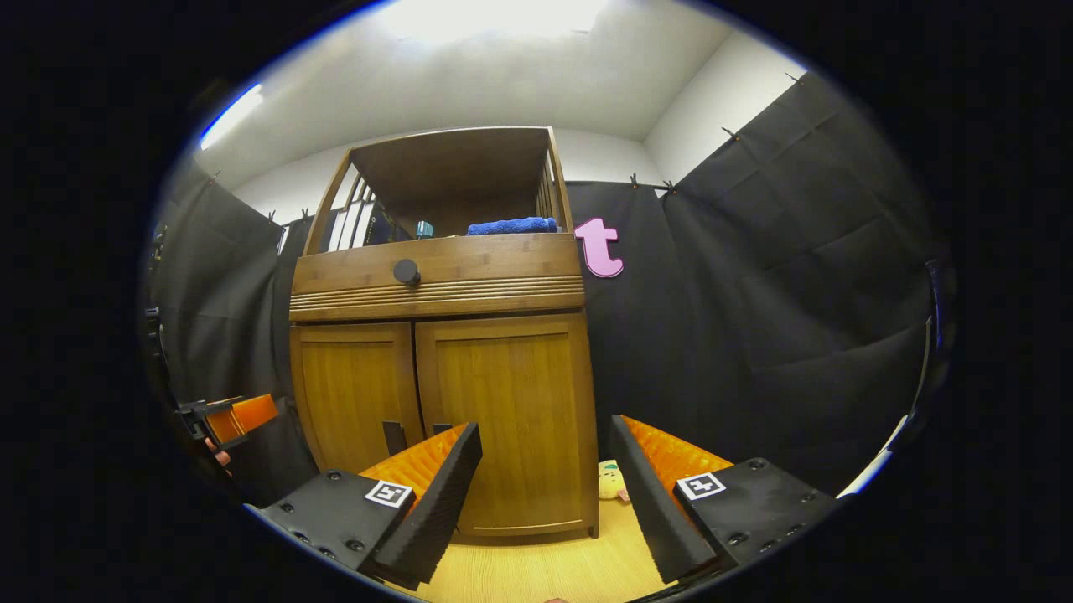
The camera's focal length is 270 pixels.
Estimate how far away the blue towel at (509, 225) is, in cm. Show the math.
Real span ≈ 16.5 cm
Edges: (467, 227), (556, 224)
Span in the image = sqrt((556 - 467)^2 + (227 - 224)^2) = 89 px
Depth = focal length * real span / span in the image = 270 * 16.5 / 89 = 50.1 cm
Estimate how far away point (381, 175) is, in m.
0.622
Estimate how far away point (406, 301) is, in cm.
37.8
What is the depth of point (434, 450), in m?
0.107
